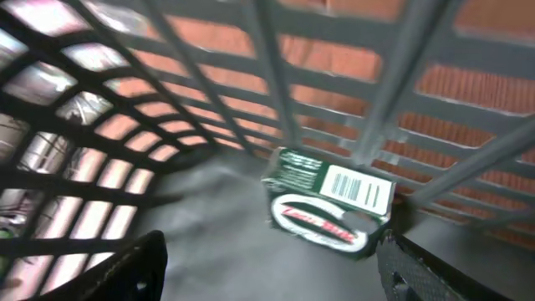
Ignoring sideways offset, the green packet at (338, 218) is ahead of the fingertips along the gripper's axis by 0.05 metres.
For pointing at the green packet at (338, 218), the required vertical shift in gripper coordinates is down.
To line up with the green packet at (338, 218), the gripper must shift right.
